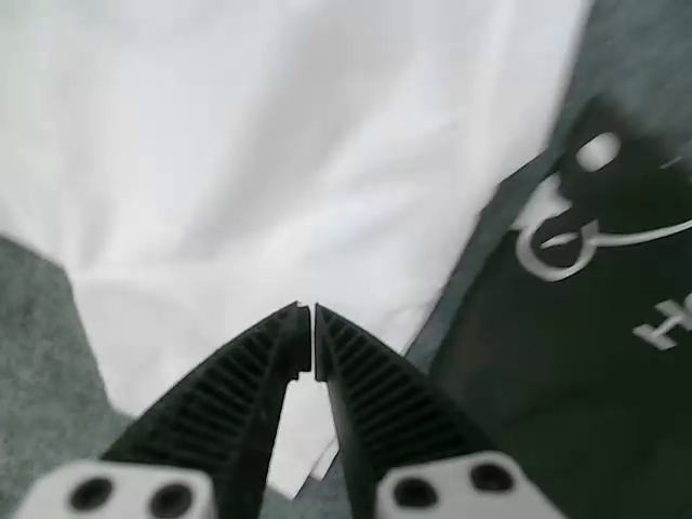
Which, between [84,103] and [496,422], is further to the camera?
[496,422]

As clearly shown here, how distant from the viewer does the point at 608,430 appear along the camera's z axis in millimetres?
216

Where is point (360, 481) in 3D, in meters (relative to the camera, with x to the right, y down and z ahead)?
(0.004, 0.040, 0.086)

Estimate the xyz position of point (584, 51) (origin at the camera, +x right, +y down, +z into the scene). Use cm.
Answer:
(9.6, -8.0, 19.4)

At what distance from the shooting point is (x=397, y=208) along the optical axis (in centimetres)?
20.3

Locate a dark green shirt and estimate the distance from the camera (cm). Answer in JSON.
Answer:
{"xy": [584, 411], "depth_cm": 21.2}

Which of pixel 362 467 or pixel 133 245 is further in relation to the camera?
pixel 133 245

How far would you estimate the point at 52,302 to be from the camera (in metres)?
0.200

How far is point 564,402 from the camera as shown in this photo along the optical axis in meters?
0.210

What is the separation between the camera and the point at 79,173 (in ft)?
0.621

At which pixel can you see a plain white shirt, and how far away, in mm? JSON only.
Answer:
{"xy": [271, 142], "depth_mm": 193}

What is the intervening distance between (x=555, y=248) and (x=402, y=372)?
0.117 metres

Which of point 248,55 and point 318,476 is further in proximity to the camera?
point 318,476

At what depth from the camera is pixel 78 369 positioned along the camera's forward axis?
207 mm

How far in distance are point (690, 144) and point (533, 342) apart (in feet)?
0.353

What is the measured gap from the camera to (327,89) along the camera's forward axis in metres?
0.190

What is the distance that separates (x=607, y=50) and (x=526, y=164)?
5.3cm

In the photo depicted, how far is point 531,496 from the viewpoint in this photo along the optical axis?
7.3 cm

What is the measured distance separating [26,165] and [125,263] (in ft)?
0.166
